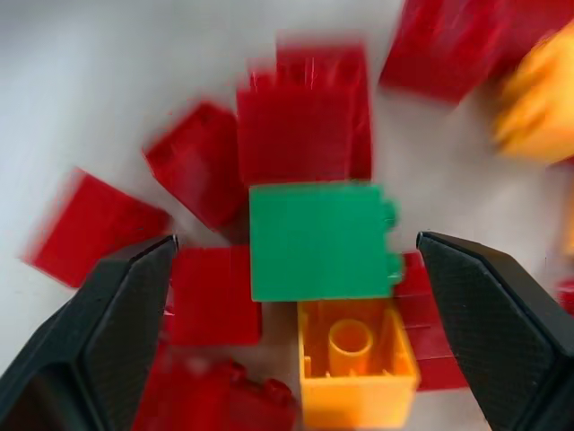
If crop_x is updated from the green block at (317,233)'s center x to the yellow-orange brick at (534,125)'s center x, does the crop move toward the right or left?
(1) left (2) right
(2)
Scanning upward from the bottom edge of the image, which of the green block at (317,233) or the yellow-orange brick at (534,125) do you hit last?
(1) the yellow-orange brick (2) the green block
(1)
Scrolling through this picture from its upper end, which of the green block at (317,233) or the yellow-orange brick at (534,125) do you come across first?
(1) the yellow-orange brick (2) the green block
(1)
